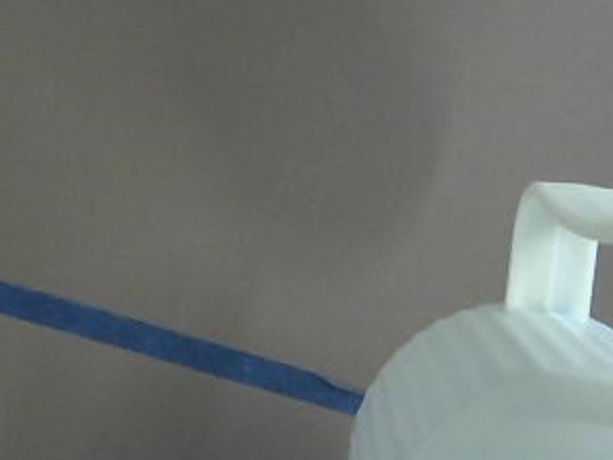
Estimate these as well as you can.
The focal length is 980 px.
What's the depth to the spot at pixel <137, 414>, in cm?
30.9 cm
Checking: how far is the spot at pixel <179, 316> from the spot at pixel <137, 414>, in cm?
3.3 cm
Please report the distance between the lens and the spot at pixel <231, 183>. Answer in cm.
30.1 cm
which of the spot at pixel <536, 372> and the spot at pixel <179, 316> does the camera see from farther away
the spot at pixel <179, 316>
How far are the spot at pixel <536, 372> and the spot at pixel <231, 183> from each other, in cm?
15.4 cm
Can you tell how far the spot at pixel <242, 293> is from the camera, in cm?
30.8 cm
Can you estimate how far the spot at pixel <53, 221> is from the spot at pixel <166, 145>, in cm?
4.1 cm
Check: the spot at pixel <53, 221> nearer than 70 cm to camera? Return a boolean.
true
